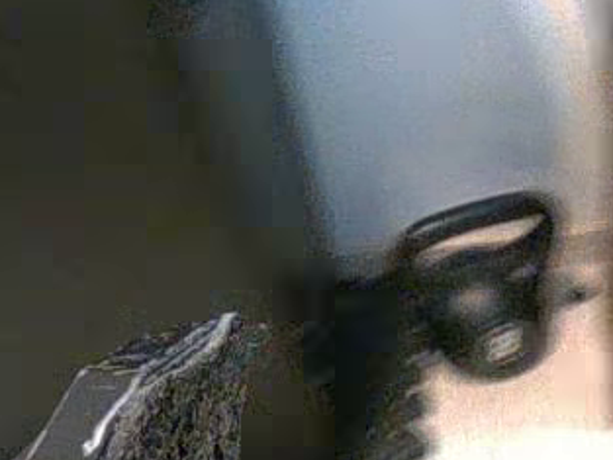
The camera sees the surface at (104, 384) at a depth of 0.082 meters.
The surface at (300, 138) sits 0.986 meters from the camera.
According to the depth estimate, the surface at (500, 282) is 0.941 meters from the camera.
